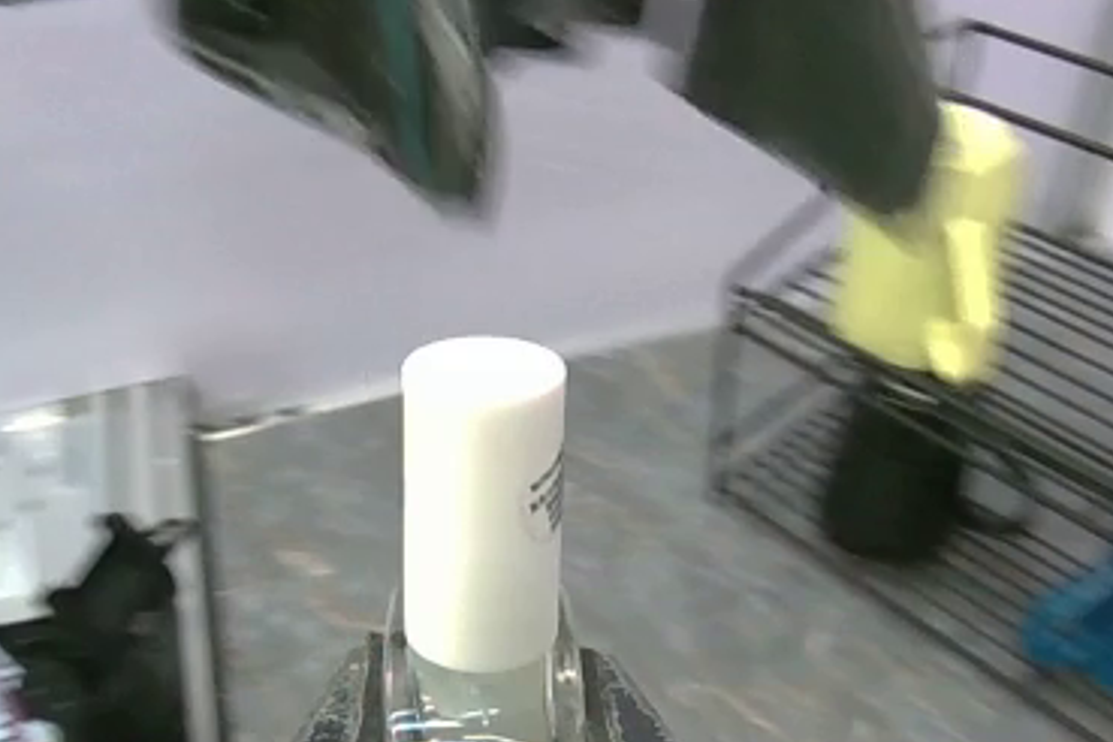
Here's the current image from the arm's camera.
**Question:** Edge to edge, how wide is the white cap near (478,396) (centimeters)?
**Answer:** 1.5 cm

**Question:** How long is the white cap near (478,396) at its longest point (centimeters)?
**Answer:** 3.3 cm

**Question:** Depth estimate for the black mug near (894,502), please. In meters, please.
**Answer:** 0.656 m

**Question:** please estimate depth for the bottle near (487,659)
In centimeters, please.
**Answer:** 11.8 cm

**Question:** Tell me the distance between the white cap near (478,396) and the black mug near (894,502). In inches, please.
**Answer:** 23.3 in

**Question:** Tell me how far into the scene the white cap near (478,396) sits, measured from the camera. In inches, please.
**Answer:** 4.2 in

